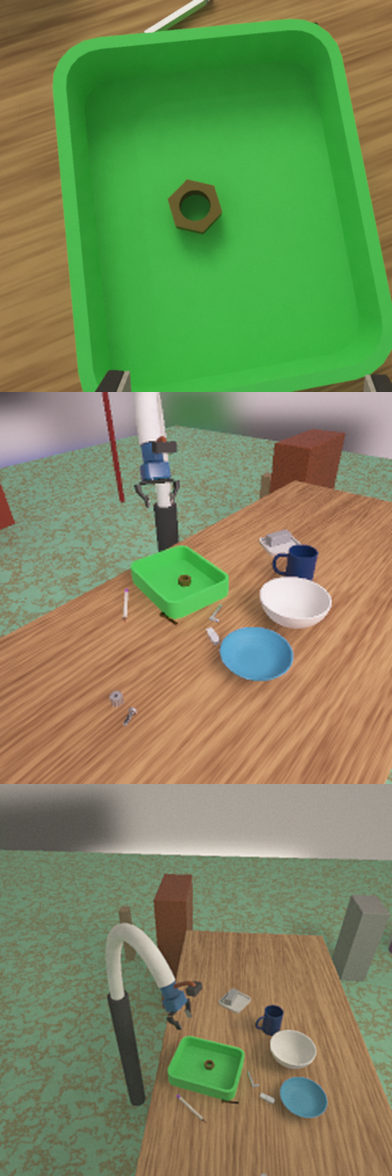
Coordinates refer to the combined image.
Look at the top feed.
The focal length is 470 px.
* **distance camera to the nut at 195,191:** 12 inches
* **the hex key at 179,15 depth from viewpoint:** 14 inches
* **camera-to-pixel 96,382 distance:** 11 inches
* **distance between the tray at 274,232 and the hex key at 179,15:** 7 inches
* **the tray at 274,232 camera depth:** 13 inches
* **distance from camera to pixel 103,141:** 13 inches
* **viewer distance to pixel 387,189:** 13 inches
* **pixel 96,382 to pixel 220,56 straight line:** 9 inches
